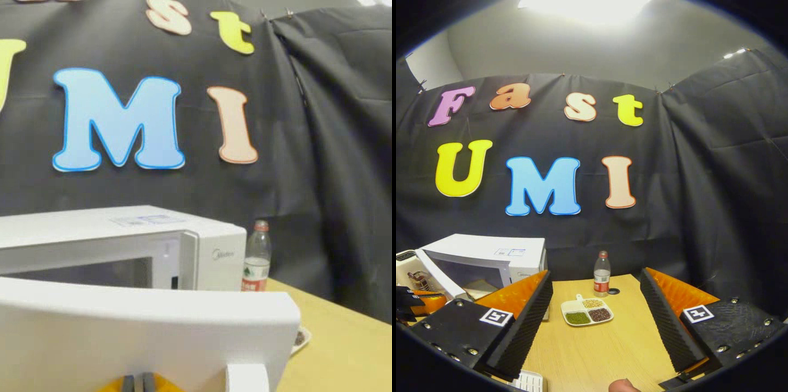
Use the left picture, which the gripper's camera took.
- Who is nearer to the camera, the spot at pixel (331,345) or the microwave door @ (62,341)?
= microwave door @ (62,341)
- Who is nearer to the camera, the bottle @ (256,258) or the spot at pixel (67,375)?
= spot at pixel (67,375)
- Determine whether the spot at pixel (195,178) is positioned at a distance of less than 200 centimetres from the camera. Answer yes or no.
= yes
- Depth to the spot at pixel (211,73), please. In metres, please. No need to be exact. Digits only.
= 0.94
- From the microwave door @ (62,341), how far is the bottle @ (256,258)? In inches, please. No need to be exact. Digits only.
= 22
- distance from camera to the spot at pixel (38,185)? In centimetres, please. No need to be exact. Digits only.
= 56
